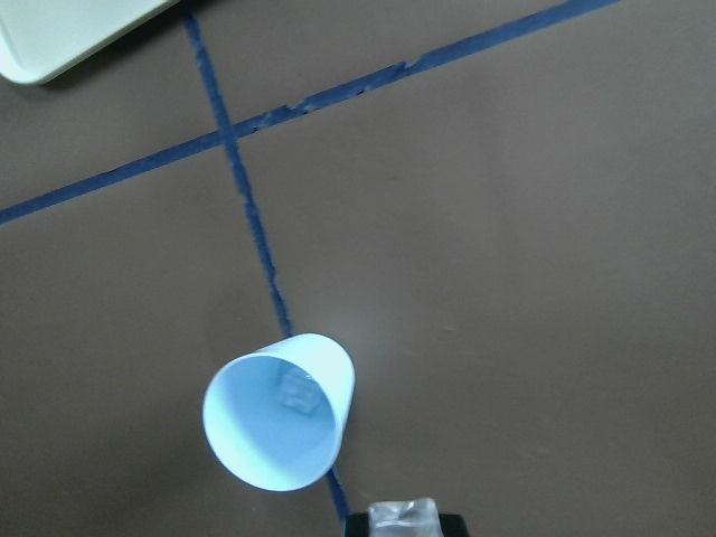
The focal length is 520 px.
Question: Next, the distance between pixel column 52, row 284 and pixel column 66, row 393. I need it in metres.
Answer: Approximately 0.086 metres.

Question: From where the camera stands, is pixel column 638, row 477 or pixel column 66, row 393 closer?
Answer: Pixel column 638, row 477 is closer to the camera.

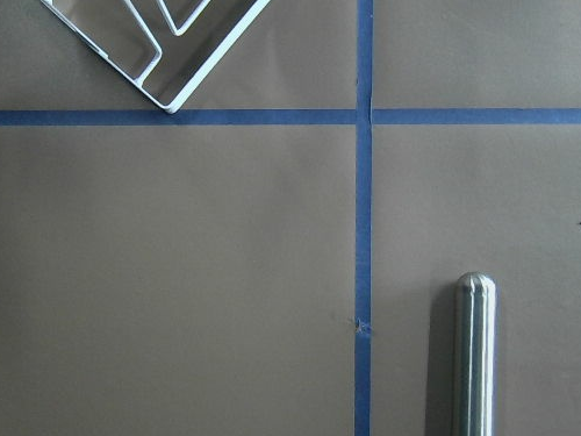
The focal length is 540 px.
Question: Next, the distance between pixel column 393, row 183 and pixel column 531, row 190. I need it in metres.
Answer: Approximately 0.087 metres.

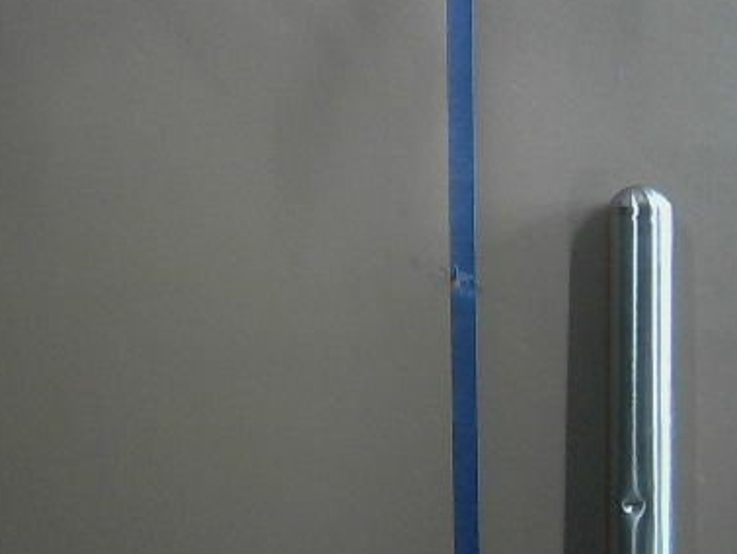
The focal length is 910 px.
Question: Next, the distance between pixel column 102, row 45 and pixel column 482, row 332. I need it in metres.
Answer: Approximately 0.188 metres.

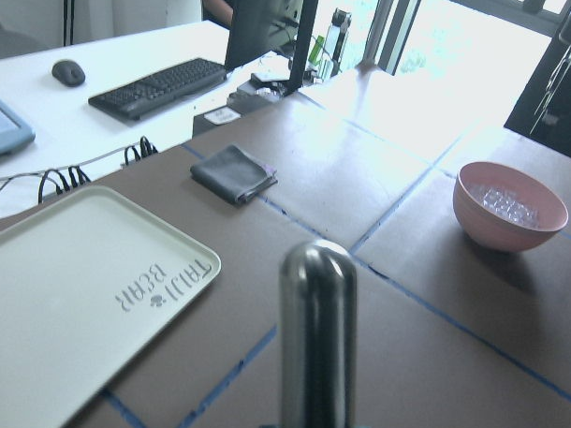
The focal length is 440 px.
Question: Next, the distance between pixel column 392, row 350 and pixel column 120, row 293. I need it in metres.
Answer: Approximately 0.368 metres.

